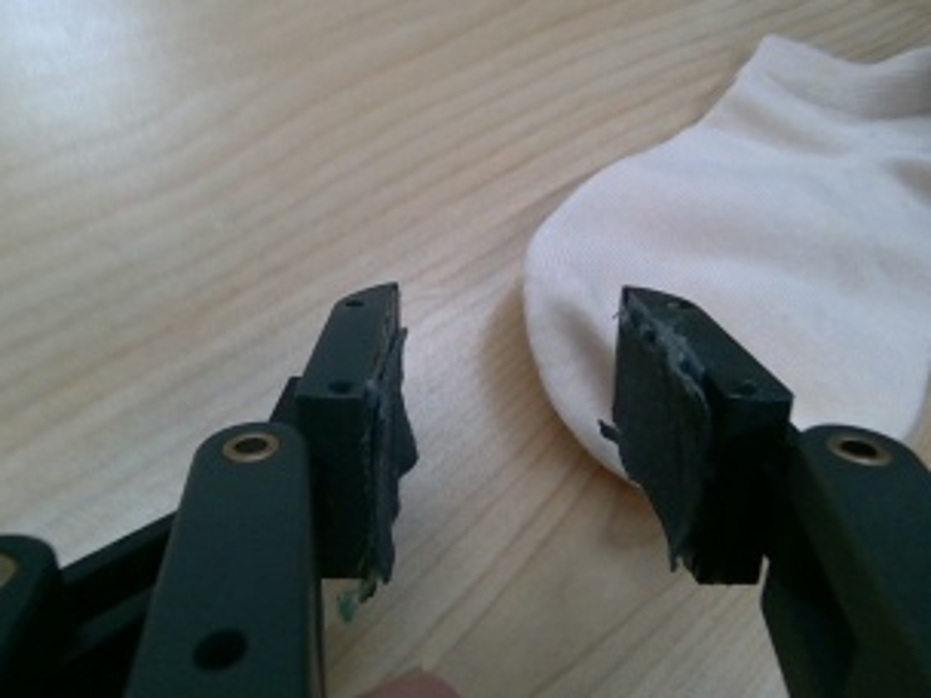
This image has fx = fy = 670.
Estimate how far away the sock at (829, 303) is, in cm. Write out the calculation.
Actual size ~ 8.9 cm
Endpoints: (687, 131), (917, 409)
Apparent size = sqrt((917 - 687)**2 + (409 - 131)**2) = 361 px
Depth = focal length * actual size / apparent size = 670 * 8.9 / 361 = 16.5 cm
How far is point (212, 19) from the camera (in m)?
0.167
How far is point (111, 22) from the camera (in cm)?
15.9
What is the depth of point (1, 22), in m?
0.152
